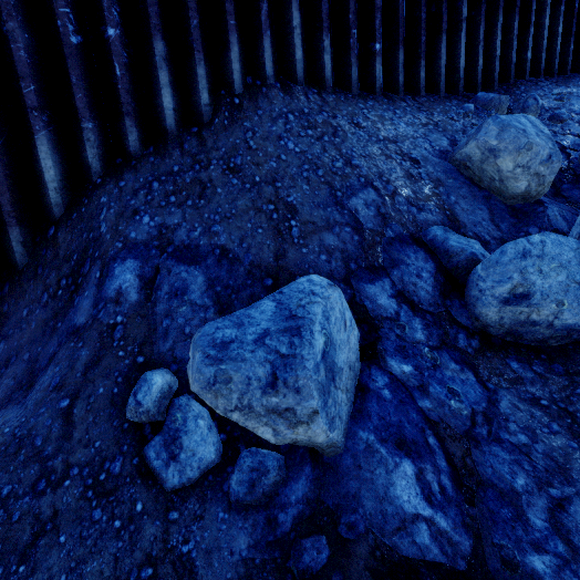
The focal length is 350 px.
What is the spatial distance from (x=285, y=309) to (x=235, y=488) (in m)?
1.21

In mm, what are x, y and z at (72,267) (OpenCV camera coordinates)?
(-2466, -267, 3856)

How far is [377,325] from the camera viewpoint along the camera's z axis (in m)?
3.33

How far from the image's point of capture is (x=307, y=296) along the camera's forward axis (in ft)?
8.45

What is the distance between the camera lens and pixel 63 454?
2.61 meters

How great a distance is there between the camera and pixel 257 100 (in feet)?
15.5

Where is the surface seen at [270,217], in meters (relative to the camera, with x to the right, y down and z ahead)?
(-0.23, -0.82, 3.90)

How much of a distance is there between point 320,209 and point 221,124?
188 centimetres

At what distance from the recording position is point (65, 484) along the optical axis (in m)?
2.48

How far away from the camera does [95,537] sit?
2.27 metres

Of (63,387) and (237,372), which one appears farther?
(63,387)

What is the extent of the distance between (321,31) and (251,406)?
5.43 metres

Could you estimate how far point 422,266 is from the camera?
3767 mm

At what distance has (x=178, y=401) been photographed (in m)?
2.61

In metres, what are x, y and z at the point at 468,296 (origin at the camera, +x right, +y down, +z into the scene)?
(1.70, 0.04, 3.52)

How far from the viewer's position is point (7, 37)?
3.41 m

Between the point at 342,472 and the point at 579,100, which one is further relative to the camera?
the point at 579,100

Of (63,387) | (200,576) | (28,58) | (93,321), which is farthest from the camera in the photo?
(28,58)

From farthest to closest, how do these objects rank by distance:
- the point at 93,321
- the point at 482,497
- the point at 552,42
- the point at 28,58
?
the point at 552,42 > the point at 28,58 > the point at 93,321 > the point at 482,497

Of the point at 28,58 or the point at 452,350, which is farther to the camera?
the point at 28,58

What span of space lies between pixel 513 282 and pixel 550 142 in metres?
2.06

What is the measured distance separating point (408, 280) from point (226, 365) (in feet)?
7.37

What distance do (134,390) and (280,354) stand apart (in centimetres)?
121
